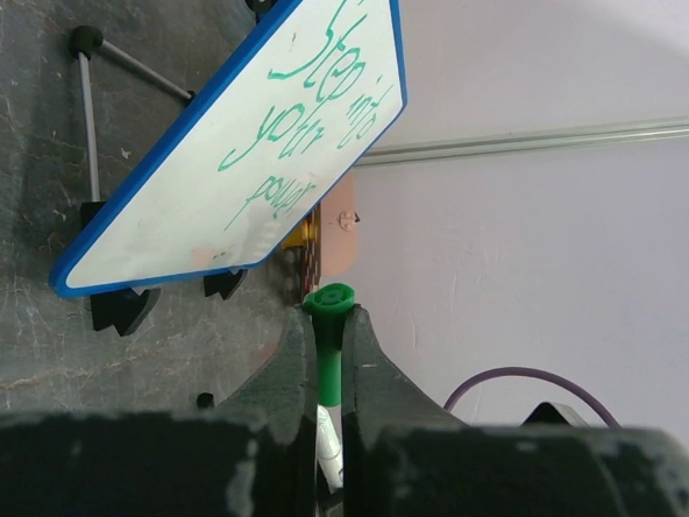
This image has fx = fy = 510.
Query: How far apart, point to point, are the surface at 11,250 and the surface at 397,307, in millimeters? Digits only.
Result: 738
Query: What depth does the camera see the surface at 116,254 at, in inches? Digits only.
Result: 9.3
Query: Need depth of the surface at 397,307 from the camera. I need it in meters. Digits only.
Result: 0.912
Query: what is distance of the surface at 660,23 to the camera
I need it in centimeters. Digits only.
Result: 72.9
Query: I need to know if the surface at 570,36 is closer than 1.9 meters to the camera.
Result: yes
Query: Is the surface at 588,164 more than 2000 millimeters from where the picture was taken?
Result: no
